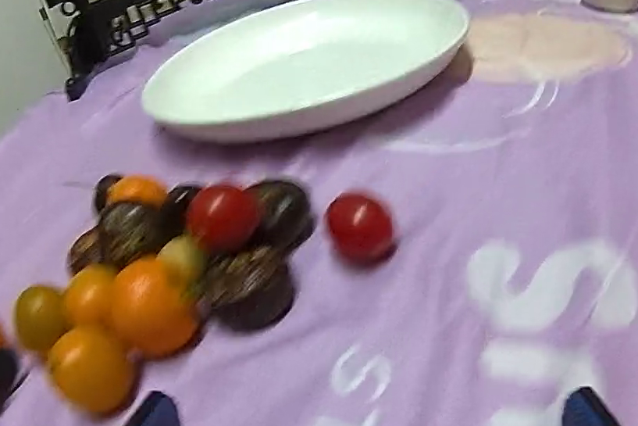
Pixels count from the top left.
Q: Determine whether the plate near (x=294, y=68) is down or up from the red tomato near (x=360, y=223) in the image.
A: Up
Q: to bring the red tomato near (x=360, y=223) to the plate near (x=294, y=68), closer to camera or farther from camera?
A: Farther
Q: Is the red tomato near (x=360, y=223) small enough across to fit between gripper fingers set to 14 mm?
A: No
